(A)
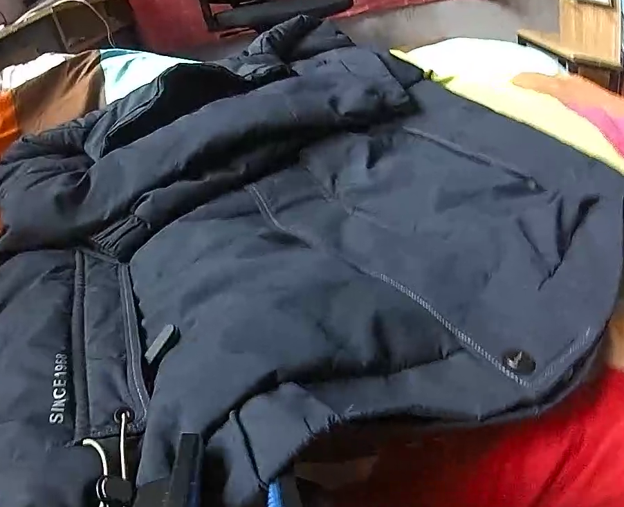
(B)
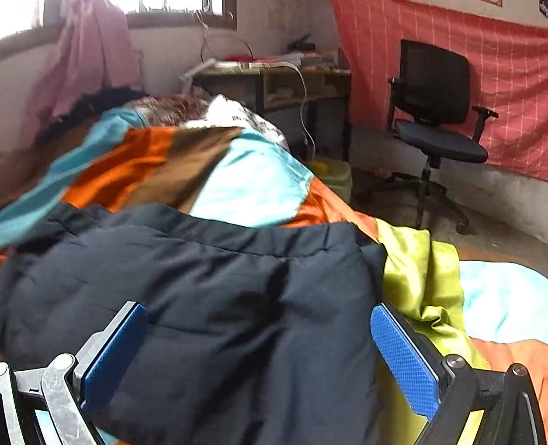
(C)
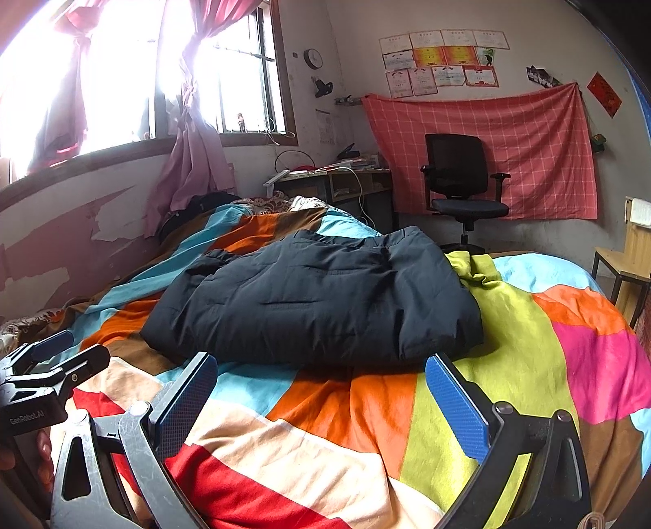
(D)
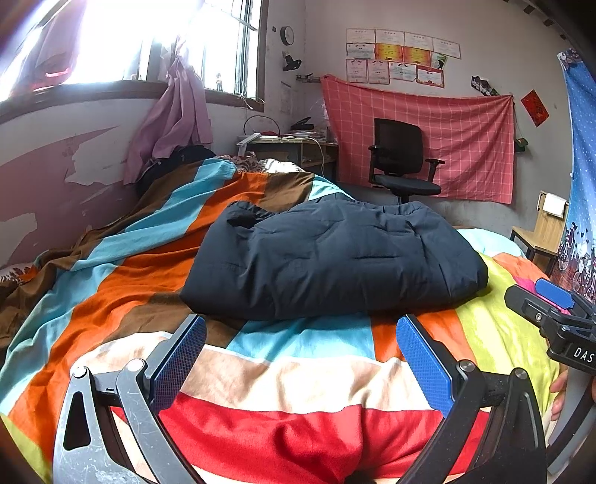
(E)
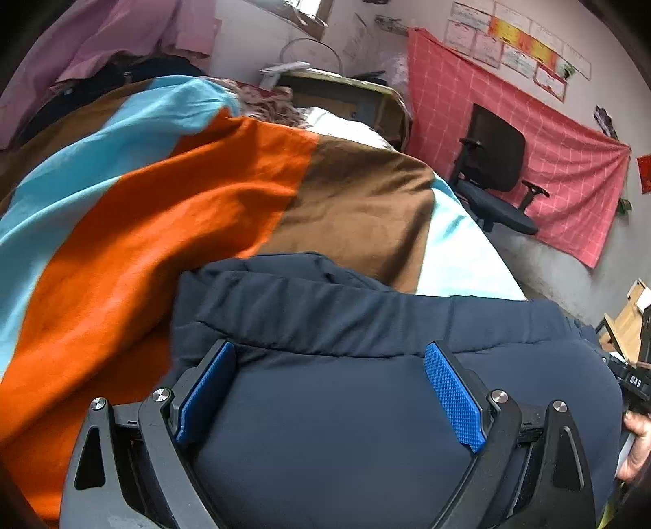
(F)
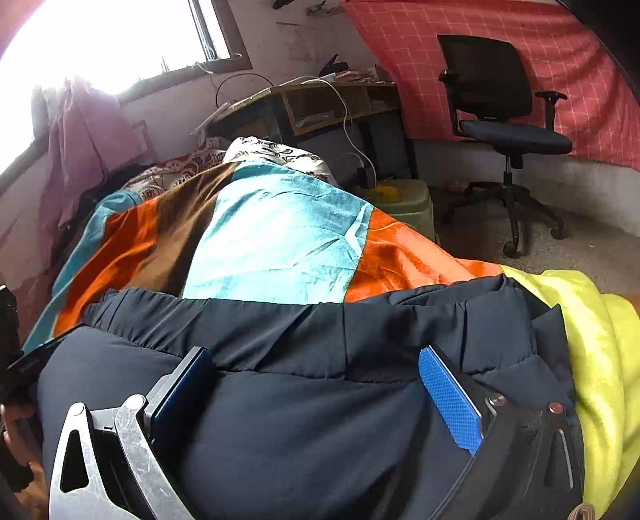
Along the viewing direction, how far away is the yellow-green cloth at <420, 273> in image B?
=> 349 millimeters, roughly.
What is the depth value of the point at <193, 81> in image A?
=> Maybe 408 millimeters.
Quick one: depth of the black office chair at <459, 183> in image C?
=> I'd estimate 1461 millimeters.
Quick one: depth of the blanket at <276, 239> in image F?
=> Roughly 235 millimeters from the viewpoint.
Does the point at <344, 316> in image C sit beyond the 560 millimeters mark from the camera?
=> No
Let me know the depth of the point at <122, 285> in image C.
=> Approximately 491 millimeters.
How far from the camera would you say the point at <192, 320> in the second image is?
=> I'd say 205 millimeters.
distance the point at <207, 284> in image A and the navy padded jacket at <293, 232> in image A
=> Roughly 89 millimeters in a straight line.
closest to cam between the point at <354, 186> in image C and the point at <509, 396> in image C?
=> Should be the point at <509, 396> in image C.
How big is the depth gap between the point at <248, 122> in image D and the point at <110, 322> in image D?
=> The point at <248, 122> in image D is 977 millimeters farther back.
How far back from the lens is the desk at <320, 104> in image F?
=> 618 millimeters or so.
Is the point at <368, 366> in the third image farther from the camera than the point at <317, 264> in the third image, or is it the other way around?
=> That's the point at <317, 264> in the third image.
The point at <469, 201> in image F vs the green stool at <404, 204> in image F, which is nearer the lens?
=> The nearer one is the green stool at <404, 204> in image F.
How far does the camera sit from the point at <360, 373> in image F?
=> 116 millimeters or so.
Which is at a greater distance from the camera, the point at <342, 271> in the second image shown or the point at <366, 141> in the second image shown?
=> The farther one is the point at <366, 141> in the second image shown.
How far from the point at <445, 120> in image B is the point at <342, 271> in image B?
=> They're about 1510 millimeters apart.
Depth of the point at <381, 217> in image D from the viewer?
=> 411 millimeters from the camera.
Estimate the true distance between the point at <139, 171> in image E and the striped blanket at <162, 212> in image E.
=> roughly 38 millimeters
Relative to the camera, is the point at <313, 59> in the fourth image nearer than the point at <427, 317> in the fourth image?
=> No
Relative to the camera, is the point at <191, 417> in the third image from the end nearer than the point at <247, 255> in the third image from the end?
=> Yes
